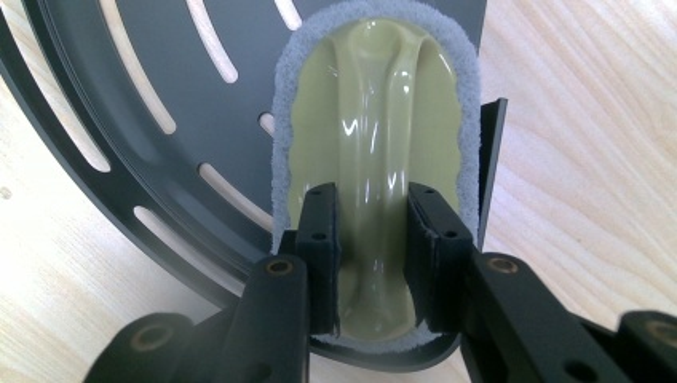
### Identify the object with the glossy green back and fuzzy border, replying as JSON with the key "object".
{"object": "scrubber"}

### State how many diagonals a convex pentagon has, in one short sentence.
A convex pentagon has five diagonals.

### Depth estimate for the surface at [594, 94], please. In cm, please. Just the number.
17.5

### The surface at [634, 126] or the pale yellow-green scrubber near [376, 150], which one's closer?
pale yellow-green scrubber near [376, 150]

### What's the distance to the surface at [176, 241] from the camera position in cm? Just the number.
18.3

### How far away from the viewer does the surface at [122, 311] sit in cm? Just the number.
18.8

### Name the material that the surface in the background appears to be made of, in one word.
Wood

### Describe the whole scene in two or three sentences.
A black gripper holds a glossy olive-green scrubber with a fuzzy grey-blue edge by its raised central ridge. Behind it is a dark grey, curved, slotted piece that looks like a tray or rack. Everything is seen from above against a pale surface with a wood grain.

